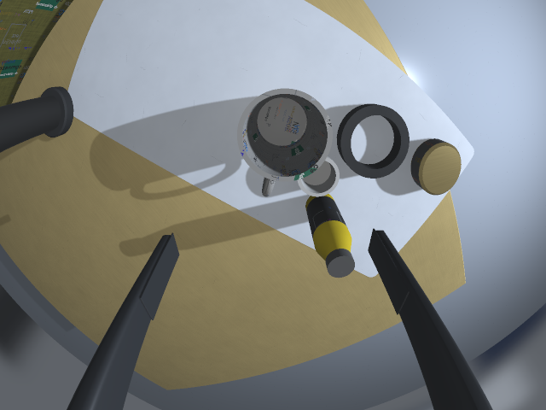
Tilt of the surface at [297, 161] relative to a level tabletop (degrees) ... 88
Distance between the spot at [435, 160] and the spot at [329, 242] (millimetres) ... 209
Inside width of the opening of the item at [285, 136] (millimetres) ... 79
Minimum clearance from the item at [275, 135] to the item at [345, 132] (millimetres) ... 38
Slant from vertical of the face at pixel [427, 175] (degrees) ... 90
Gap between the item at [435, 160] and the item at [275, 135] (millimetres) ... 164
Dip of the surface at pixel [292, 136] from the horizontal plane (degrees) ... 0
